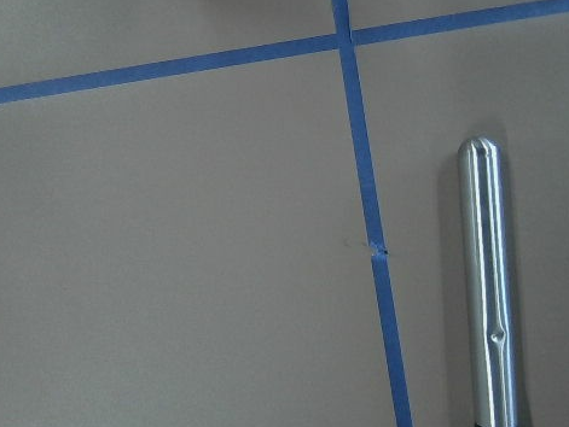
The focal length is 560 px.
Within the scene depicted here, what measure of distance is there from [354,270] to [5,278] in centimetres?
22.6

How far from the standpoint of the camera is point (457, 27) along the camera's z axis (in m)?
0.35

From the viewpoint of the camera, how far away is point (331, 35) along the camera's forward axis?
0.35 m

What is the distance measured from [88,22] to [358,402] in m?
0.30

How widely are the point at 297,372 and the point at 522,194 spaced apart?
0.591ft

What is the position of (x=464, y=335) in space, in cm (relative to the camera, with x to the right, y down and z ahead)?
(11.3, 7.7, 35.2)

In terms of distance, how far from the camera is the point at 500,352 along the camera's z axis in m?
0.34

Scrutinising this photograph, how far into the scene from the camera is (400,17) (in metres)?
0.35

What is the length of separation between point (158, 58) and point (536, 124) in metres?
0.24

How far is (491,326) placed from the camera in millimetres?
341

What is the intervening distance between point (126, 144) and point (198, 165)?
4.9 centimetres

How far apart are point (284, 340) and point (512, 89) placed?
8.40 inches

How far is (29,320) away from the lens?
1.211ft

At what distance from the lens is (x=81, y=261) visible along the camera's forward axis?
1.201 feet

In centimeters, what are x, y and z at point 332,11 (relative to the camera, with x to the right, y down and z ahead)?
(3.1, -12.8, 35.1)

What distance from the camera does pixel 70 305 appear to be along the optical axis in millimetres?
367

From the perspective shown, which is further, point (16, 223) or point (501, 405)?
point (16, 223)

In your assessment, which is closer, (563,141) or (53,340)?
(563,141)

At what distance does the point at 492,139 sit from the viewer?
0.35 m

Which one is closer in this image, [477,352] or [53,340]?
[477,352]

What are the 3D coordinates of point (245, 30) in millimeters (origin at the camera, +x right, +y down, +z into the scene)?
(-25, -116, 355)
